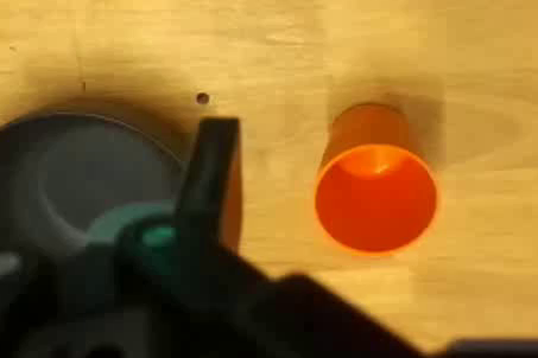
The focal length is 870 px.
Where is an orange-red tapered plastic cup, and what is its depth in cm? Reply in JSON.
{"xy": [374, 202], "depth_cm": 60.4}
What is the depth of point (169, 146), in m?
0.579
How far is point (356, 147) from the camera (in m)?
0.540
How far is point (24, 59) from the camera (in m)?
0.597
